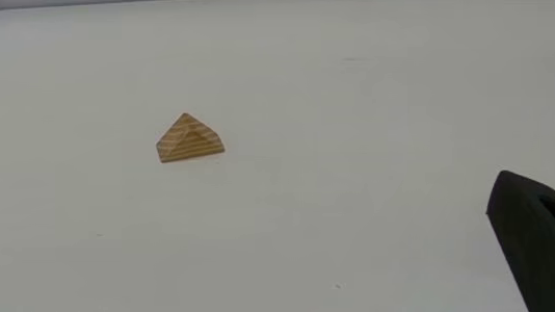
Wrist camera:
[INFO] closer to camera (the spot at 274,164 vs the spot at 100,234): The spot at 100,234.
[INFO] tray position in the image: No tray in view.
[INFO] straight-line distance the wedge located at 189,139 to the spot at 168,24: 22.6 centimetres.
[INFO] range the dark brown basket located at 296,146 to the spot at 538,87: No dark brown basket in this image.
